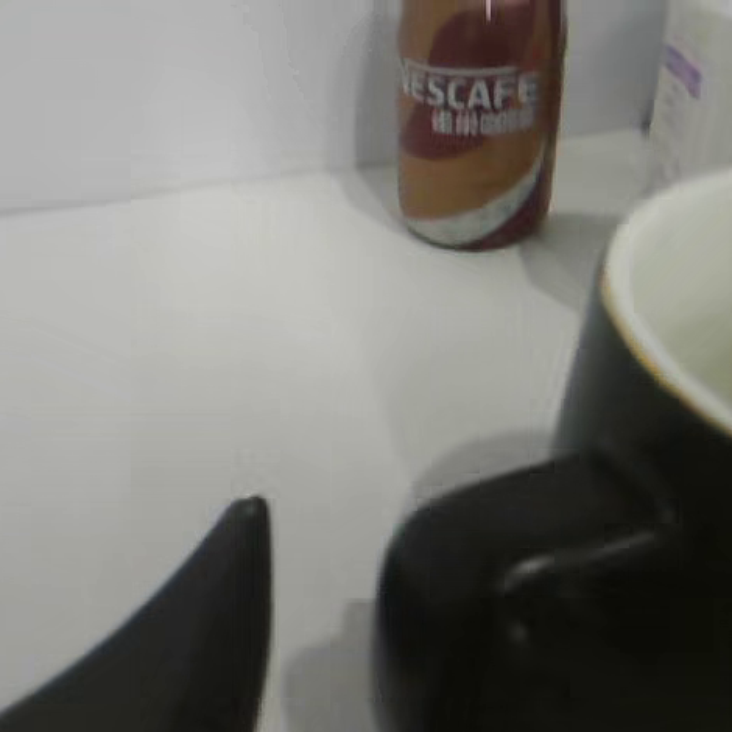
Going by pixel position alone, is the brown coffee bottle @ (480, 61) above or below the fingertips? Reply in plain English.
In the 2D image, the brown coffee bottle @ (480, 61) is above the fingertips.
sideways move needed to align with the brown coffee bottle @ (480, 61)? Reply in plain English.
43 millimetres right, roughly.
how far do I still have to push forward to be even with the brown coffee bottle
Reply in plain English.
Still 158 millimetres.
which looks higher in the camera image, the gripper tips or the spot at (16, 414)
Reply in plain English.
The spot at (16, 414) is higher in the camera image.
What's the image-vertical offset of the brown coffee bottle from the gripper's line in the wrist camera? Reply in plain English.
Jog 73 millimetres up.
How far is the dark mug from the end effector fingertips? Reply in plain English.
I estimate 46 millimetres.
